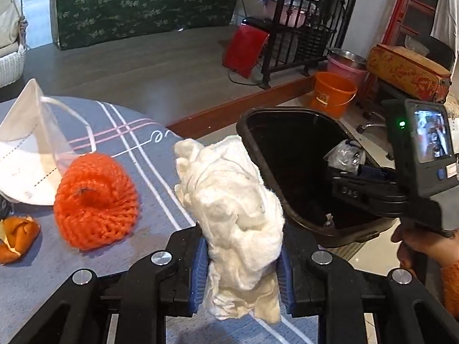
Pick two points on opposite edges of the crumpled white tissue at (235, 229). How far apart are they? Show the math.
Actual size ~ 2.9 cm
Edge pixels: (205, 237), (283, 218)
Size in pixels = sqrt((283 - 205)**2 + (237 - 218)**2) = 80 px
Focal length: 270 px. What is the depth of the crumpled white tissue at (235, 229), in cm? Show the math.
Distance = focal length * actual size / size in pixels = 270 * 2.9 / 80 = 9.8 cm
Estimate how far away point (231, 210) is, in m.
0.088
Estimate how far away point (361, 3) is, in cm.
185.3
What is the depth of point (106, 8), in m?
1.743
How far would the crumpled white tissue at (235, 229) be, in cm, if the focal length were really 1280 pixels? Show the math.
Distance = focal length * actual size / size in pixels = 1280 * 2.9 / 80 = 46.4 cm
